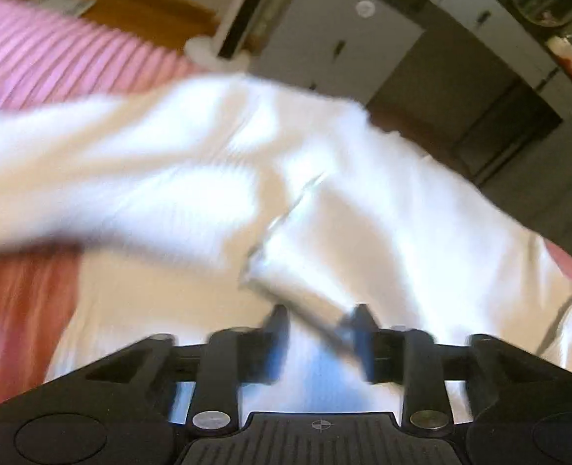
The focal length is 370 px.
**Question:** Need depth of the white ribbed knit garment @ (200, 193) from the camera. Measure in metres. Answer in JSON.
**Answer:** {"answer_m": 0.169}

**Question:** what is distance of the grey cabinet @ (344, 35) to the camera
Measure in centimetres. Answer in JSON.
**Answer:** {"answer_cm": 98.8}

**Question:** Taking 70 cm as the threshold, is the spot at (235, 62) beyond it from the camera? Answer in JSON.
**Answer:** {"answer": true}

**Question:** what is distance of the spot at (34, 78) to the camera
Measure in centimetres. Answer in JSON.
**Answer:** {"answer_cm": 17.5}

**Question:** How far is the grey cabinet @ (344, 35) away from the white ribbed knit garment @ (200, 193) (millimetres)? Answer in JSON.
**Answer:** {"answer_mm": 1018}

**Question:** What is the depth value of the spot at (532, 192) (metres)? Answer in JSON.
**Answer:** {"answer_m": 1.225}

